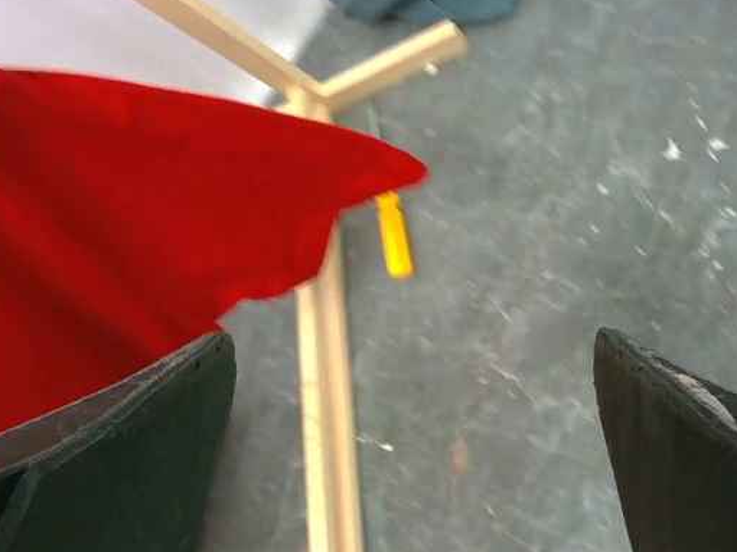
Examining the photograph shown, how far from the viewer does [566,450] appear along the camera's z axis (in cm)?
36.0

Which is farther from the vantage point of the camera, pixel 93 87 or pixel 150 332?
pixel 150 332

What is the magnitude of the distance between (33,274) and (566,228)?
0.960ft

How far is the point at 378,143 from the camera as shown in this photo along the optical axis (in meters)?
0.296

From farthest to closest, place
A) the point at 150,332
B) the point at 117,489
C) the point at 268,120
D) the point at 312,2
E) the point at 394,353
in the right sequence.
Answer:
the point at 312,2, the point at 394,353, the point at 150,332, the point at 268,120, the point at 117,489

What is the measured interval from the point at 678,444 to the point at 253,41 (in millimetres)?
439

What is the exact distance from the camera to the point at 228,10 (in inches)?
22.07

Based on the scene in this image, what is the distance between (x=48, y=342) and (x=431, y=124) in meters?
0.304

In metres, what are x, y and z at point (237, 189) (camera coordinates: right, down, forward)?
(-0.063, -0.042, 0.309)

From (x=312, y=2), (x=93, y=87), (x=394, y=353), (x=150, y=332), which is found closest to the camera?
(x=93, y=87)

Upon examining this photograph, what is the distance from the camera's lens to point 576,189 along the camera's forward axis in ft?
1.285

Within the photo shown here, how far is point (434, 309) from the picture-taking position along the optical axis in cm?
43.6

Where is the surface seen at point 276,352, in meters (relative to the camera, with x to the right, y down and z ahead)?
(-0.074, 0.062, 0.518)

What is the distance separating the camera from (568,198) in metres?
0.394

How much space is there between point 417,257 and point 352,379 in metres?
0.102

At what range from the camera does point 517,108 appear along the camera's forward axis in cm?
43.2

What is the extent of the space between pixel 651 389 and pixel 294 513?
1.337 ft

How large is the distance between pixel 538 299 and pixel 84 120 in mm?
272

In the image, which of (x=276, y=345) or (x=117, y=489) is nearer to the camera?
(x=117, y=489)

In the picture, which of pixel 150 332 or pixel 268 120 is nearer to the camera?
pixel 268 120

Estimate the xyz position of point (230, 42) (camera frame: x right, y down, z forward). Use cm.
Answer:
(-9.8, -16.7, 45.2)

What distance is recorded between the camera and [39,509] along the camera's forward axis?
3.01 inches

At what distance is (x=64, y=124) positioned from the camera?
23.9 cm
